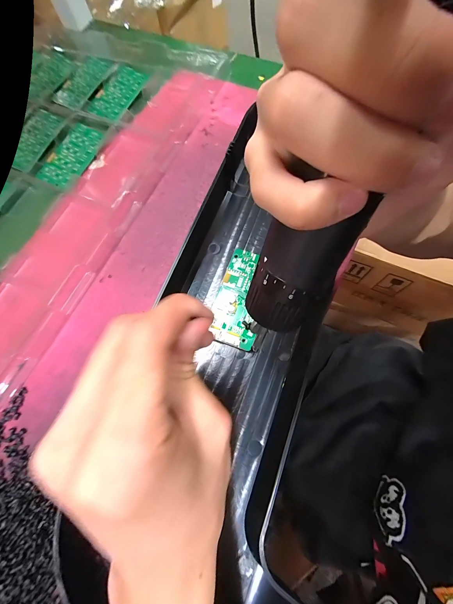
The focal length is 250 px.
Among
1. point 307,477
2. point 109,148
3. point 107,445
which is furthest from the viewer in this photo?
point 307,477

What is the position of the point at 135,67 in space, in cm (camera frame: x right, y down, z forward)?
(-13.2, -33.9, 36.1)

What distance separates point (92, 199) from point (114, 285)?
0.400ft

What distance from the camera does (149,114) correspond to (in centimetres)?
34.5

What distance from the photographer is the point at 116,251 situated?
11.01 inches

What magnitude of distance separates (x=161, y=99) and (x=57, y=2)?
0.279 m

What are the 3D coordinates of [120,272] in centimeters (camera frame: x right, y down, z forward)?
(-11.4, -3.2, 27.1)

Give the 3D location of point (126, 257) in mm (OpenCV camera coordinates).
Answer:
(-111, -49, 277)

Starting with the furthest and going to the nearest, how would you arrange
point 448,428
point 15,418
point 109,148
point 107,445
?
point 109,148 → point 448,428 → point 15,418 → point 107,445

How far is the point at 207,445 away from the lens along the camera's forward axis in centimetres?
10.2

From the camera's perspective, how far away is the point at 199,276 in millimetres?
255

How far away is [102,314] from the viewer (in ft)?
0.844

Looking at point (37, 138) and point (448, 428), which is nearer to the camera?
point (448, 428)

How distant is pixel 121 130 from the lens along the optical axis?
1.090 feet

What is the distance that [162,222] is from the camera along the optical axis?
0.290 metres

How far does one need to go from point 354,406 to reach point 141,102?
52.2 cm

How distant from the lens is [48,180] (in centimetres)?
31.2

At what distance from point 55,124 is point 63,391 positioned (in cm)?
35.3

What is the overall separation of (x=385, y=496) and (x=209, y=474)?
0.861 ft

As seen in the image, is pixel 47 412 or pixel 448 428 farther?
pixel 448 428

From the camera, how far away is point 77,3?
1.370ft

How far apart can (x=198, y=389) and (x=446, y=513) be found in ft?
0.844

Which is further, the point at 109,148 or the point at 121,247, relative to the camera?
the point at 109,148
